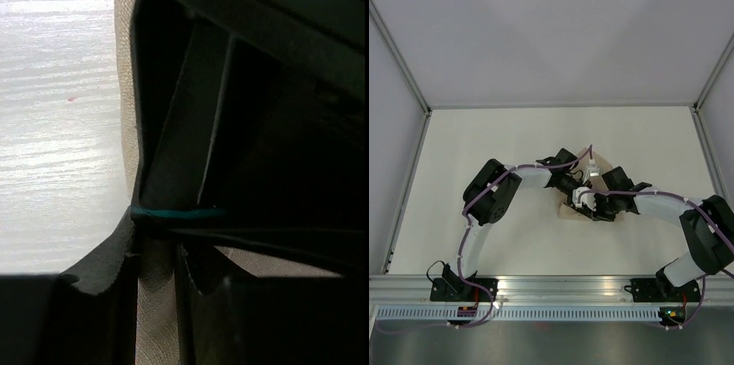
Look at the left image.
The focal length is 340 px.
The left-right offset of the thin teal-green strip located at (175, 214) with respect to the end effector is 6 millimeters right.
